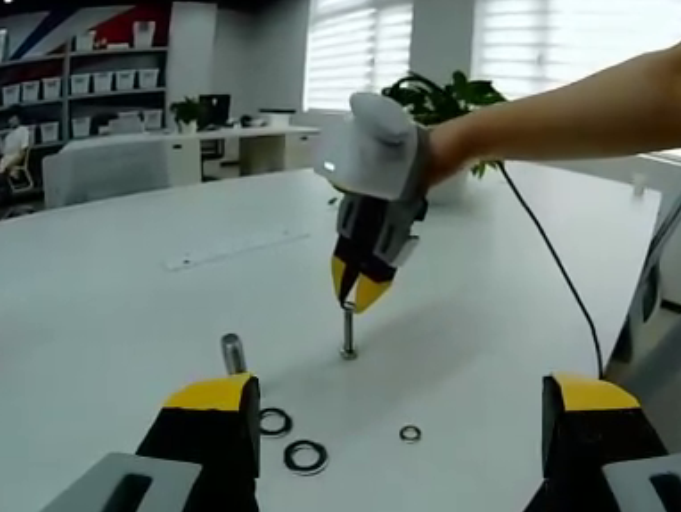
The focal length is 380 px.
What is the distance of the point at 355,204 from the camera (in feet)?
1.16

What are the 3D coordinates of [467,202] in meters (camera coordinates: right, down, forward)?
(0.369, -0.153, 1.041)

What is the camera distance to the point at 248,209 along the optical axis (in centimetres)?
92.8

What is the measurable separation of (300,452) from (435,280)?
1.224ft

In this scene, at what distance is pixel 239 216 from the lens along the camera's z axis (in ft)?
2.85

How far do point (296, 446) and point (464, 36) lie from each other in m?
2.79

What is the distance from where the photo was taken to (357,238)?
0.36 m

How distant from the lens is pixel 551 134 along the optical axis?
0.26 m

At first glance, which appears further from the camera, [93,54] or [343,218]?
[93,54]

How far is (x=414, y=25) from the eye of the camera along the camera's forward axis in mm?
2594

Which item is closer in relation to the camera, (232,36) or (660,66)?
(660,66)

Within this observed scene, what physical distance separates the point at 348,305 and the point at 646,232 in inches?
37.02

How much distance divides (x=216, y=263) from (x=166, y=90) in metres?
4.68

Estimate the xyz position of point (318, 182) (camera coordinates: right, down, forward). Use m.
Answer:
(-0.076, -0.242, 1.239)

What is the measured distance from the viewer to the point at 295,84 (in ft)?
13.74

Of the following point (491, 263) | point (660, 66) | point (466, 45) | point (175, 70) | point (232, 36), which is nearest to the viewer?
point (660, 66)

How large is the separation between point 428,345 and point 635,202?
50.24 inches

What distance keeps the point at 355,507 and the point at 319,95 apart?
163.35 inches

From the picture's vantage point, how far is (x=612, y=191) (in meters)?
1.29

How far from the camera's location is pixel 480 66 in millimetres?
2287

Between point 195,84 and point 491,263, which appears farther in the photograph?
point 195,84

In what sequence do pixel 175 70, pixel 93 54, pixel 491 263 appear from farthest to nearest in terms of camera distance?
pixel 175 70 → pixel 93 54 → pixel 491 263

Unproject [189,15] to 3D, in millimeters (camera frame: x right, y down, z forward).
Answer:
(-2161, -3127, 4042)
